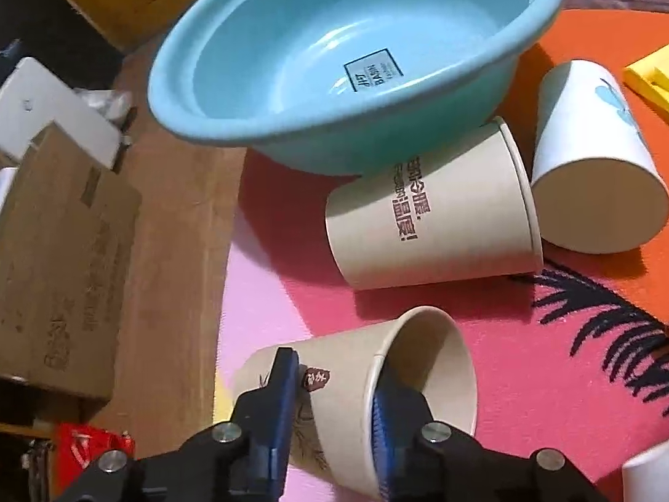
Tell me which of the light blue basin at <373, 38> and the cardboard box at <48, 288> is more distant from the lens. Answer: the cardboard box
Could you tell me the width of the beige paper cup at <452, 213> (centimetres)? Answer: 6 centimetres
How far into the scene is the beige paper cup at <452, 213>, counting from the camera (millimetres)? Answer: 144 millimetres
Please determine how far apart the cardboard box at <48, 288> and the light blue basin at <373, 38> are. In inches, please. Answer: 41 inches
